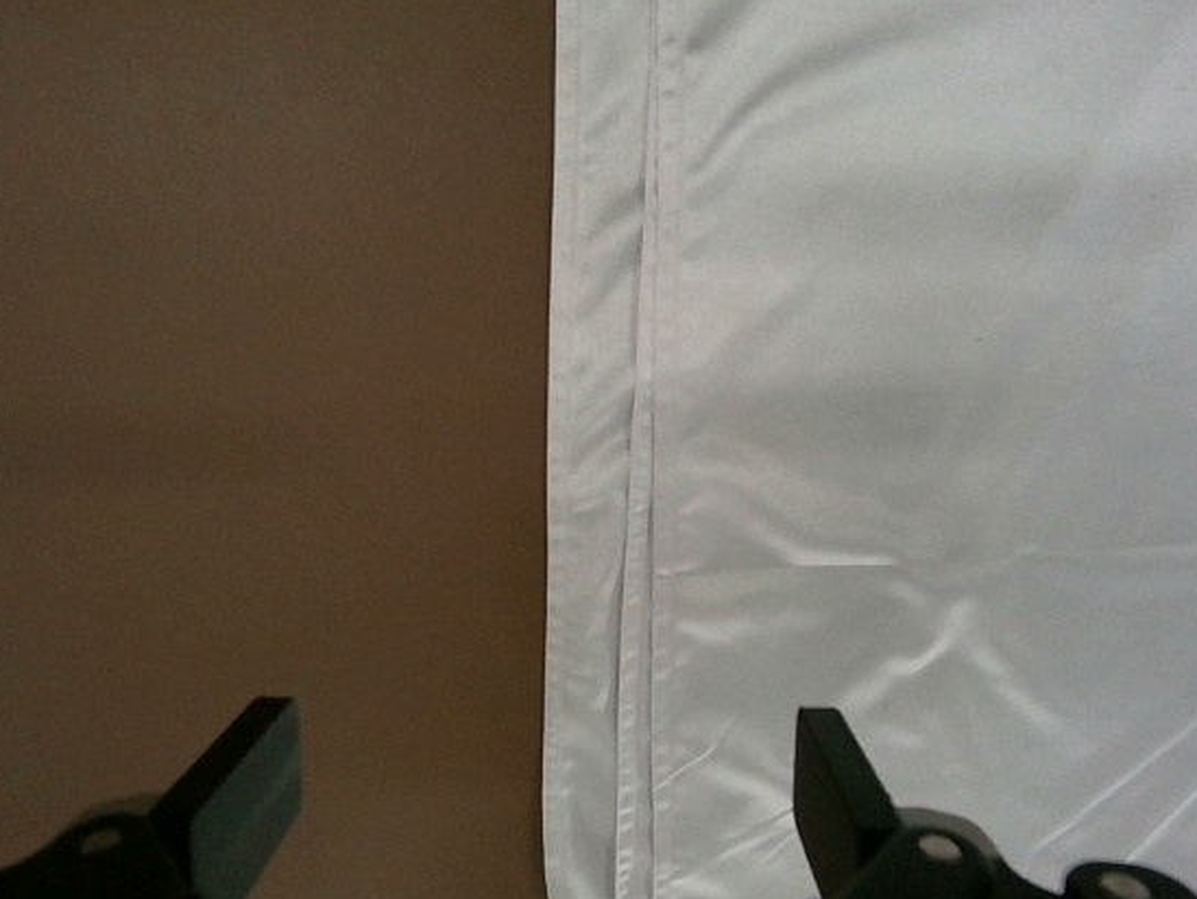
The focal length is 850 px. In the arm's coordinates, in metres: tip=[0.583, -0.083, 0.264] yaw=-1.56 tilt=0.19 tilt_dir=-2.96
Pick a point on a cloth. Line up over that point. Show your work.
Cloth: at (947, 328)
Going straight down, the gripper lands at: (562, 408)
Offset right in the image ≈ 0.190 m
Offset up in the image ≈ 0.035 m
Image right, in the arm's axes = (cos(yaw), sin(yaw)) = (cos(-1.56), sin(-1.56)) = (0.011, -1.000)
Image up, in the arm's axes = (-sin(yaw), cos(yaw)) = (1.000, 0.011)
Move = offset right · image right + offset up · image up = 0.190 · (0.011, -1.000) + 0.035 · (1.000, 0.011) = (0.037, -0.190) m
Goal = tip + move = (0.583, -0.083) + (0.037, -0.190) = (0.620, -0.273) m
Distance to move = √(0.037² + (-0.190)²) = 0.194 m
Lined up before moving (within 0.02 m)? 0.194 ≥ 0.02, so no
